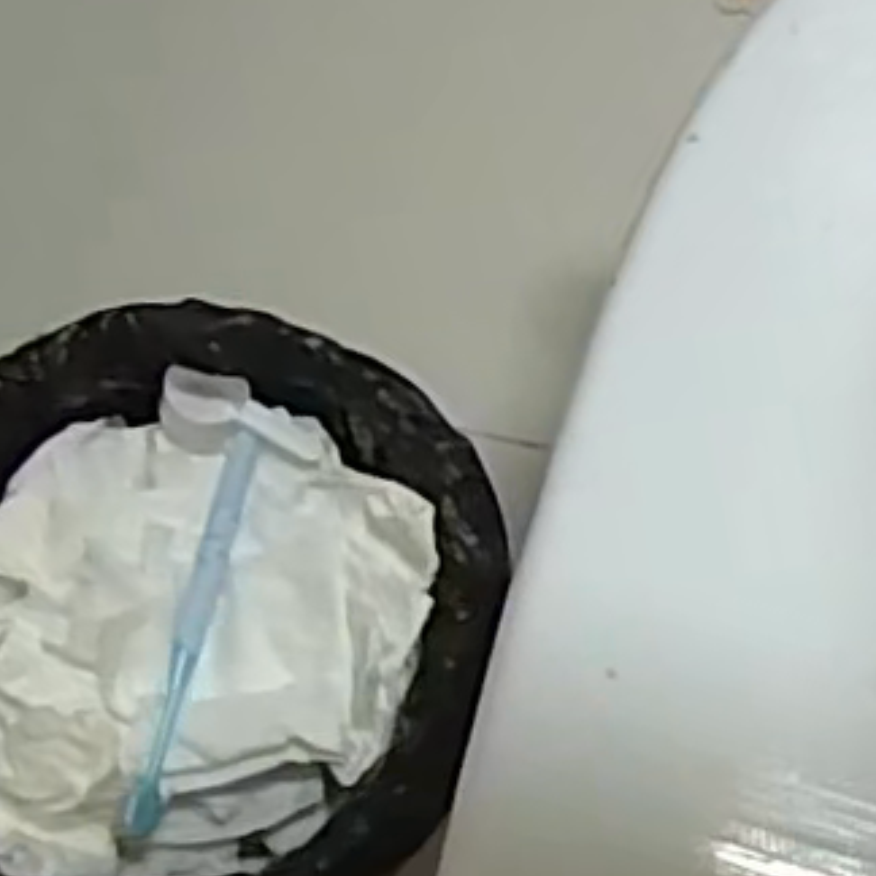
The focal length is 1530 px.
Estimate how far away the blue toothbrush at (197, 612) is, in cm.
63.1
